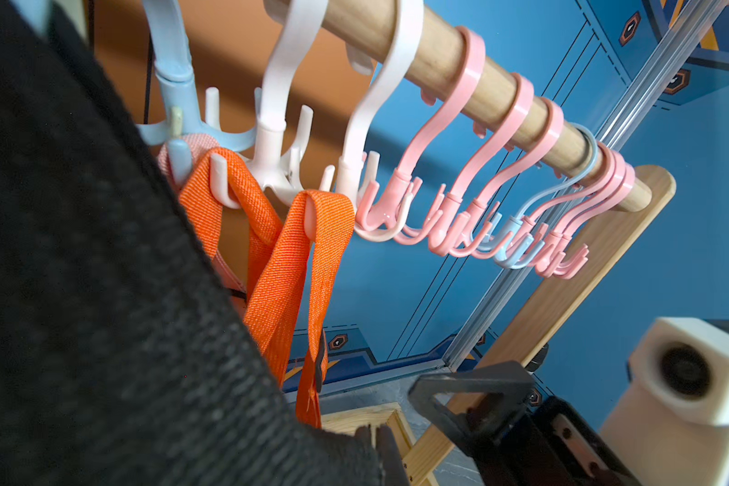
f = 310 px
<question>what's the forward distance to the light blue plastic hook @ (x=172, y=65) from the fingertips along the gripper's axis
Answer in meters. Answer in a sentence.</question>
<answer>Projected onto the approach axis, the distance from the fingertips to the light blue plastic hook @ (x=172, y=65) comes to 0.098 meters.</answer>
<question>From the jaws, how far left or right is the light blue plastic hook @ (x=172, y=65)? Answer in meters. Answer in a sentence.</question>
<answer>Lining my fingers up with the light blue plastic hook @ (x=172, y=65) takes a sideways move of 0.090 meters to the left.</answer>
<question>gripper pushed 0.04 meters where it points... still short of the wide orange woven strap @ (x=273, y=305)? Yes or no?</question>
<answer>Yes.</answer>
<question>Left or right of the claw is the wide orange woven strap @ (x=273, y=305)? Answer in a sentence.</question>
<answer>With the gripper as reference, the wide orange woven strap @ (x=273, y=305) sits to the left.</answer>
